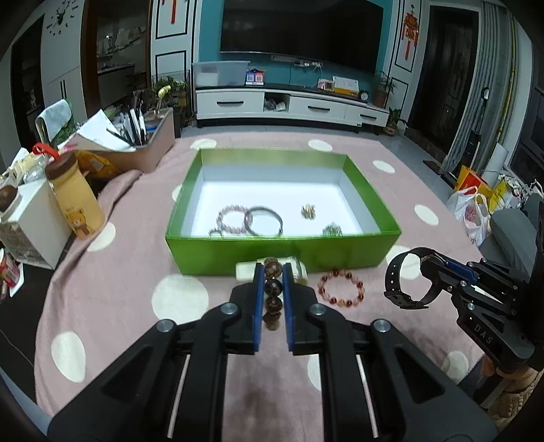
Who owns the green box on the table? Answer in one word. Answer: Unknown
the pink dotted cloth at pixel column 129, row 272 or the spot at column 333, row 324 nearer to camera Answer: The spot at column 333, row 324.
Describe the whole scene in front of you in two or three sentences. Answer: A table covered with a pink cloth with white dots holds an open green box with a white interior and a few small items inside, including ring-shaped ones. Strings of beads lie in front of the box, and a black gripper on the right is by a dark ring-shaped object. Behind the table are a white cabinet with drawers and a large dark screen, with more household items to the left and right.
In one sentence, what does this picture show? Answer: It shows black robot grippers at a table with a pink dotted cloth, where an open green box and beaded items are laid out in a furnished room.
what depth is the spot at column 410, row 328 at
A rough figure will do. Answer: Approx. 20 centimeters.
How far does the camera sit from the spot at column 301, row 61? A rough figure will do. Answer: Approx. 167 centimeters.
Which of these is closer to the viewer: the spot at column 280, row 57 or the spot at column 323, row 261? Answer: The spot at column 323, row 261.
